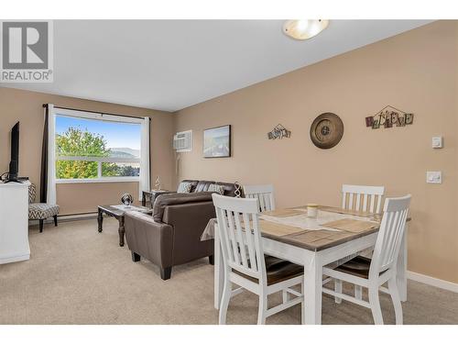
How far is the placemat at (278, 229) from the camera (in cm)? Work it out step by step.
Endpoints: (259, 221), (302, 230)
Physical size: about 28.8 cm
Size in pixels = sqrt((302 - 259)^2 + (230 - 221)^2) = 44 px
Focal length: about 280 px
Distance from the camera = focal length * physical size / size in pixels = 280 * 28.8 / 44 = 183.3 cm
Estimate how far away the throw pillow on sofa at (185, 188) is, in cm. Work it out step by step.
Endpoints: (178, 187), (191, 187)
Physical size: about 28.2 cm
Size in pixels = 191 - 178 = 13 px
Distance from the camera = focal length * physical size / size in pixels = 280 * 28.2 / 13 = 607.4 cm
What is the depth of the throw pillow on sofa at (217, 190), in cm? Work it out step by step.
Endpoints: (208, 186), (224, 190)
Physical size: about 27.4 cm
Size in pixels = sqrt((224 - 208)^2 + (190 - 186)^2) = 16 px
Distance from the camera = focal length * physical size / size in pixels = 280 * 27.4 / 16 = 479.5 cm
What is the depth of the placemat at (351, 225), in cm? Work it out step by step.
Endpoints: (325, 223), (374, 228)
Physical size: about 33.5 cm
Size in pixels = sqrt((374 - 325)^2 + (228 - 223)^2) = 49 px
Distance from the camera = focal length * physical size / size in pixels = 280 * 33.5 / 49 = 191.4 cm
